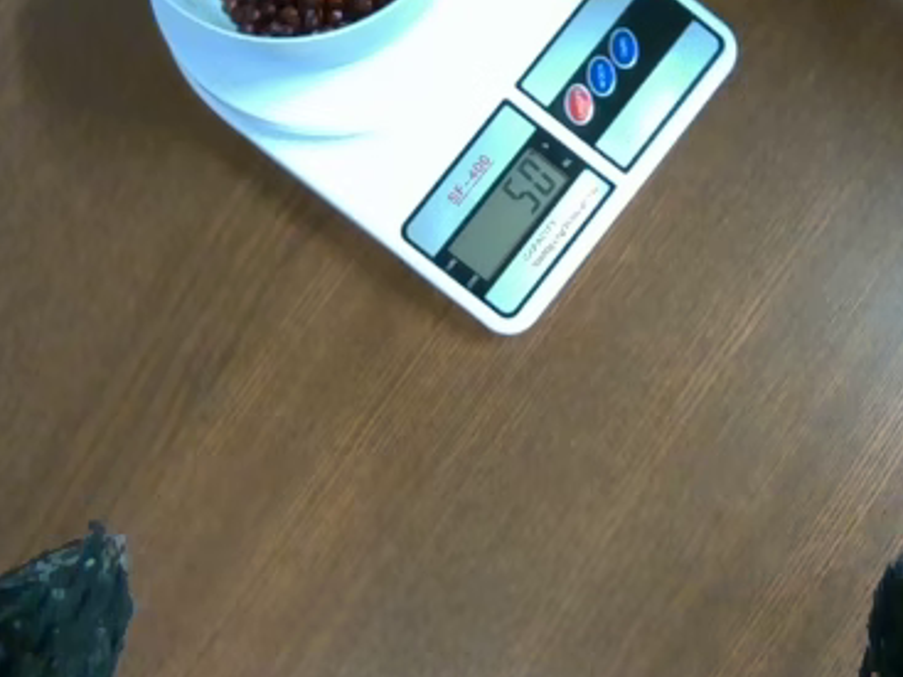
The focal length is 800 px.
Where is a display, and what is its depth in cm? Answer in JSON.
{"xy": [515, 208], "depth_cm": 31.2}
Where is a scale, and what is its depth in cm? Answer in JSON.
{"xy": [481, 139], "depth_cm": 31.2}
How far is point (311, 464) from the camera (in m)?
0.32
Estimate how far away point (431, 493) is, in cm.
32.0
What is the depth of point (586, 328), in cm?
32.4
